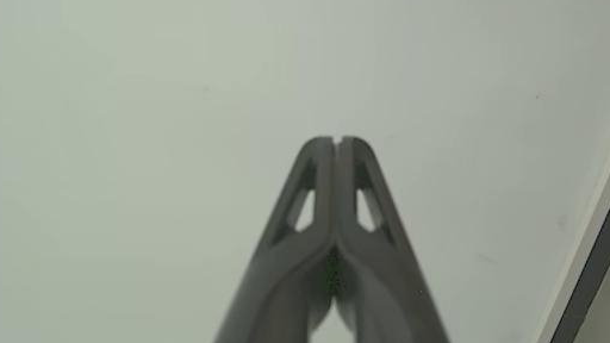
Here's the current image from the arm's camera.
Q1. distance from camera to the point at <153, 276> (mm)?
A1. Approximately 898 millimetres.

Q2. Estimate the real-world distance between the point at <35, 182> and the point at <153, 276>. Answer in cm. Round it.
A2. 22 centimetres

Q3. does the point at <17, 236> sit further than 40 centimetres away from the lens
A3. Yes

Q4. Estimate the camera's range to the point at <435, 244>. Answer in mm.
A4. That's 850 millimetres.

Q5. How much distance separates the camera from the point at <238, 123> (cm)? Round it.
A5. Around 74 centimetres.

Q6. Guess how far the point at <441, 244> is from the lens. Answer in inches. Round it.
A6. I'd estimate 34 inches.

